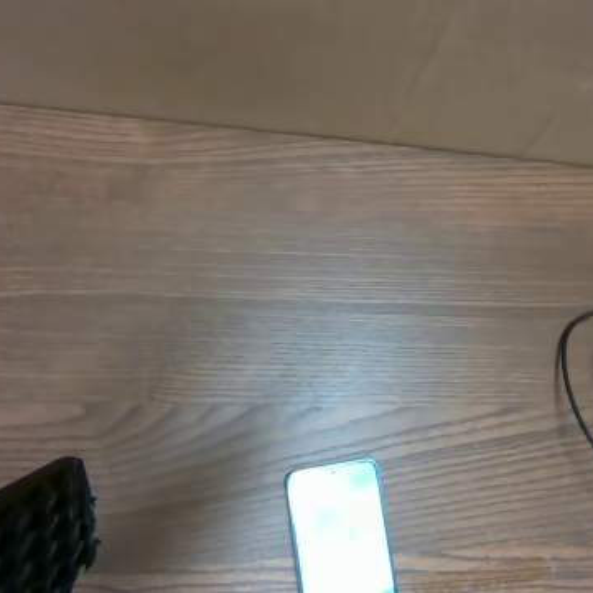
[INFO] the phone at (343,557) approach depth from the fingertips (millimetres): 218
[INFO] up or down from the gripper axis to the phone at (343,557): down
